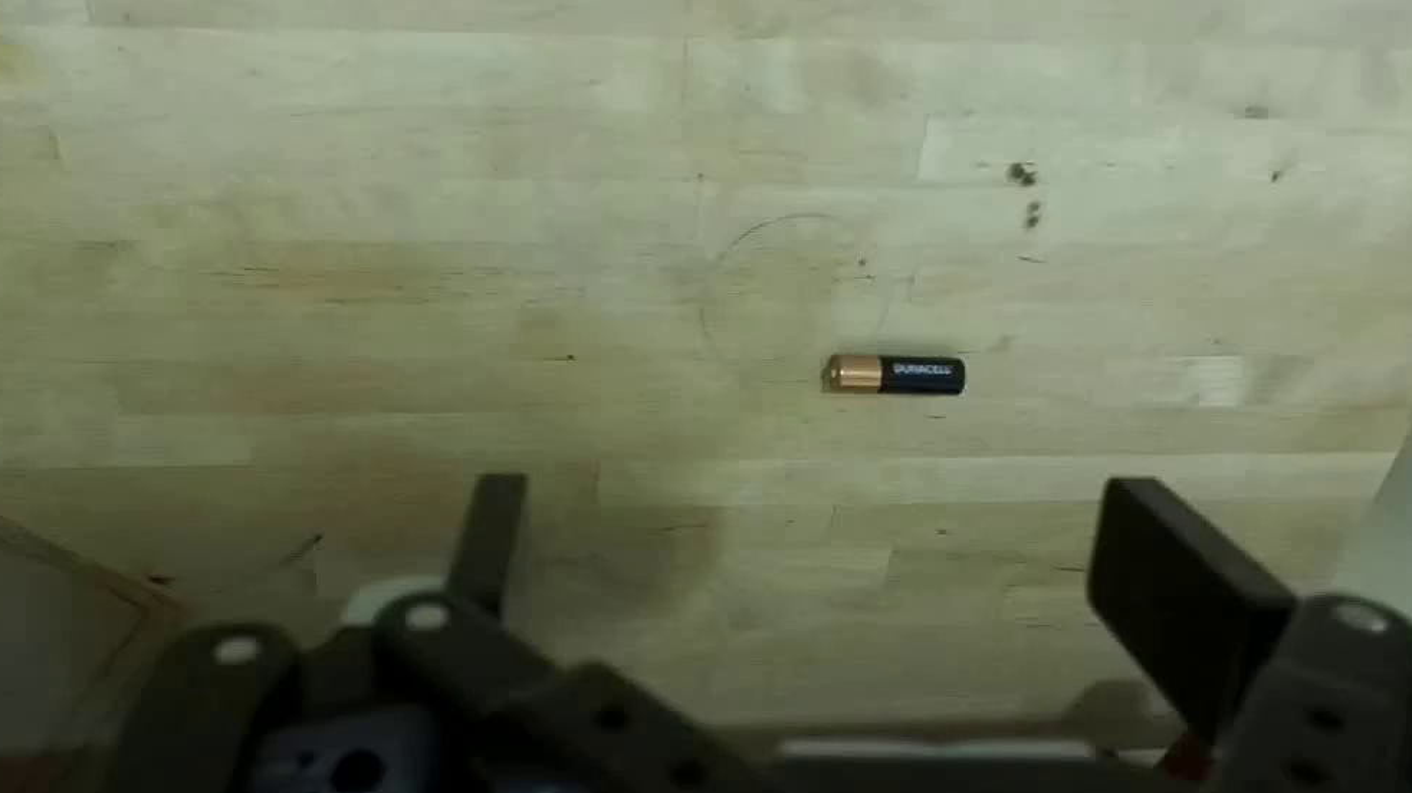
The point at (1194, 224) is 0.0 centimetres above the tabletop.
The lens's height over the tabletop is 33.6 centimetres.
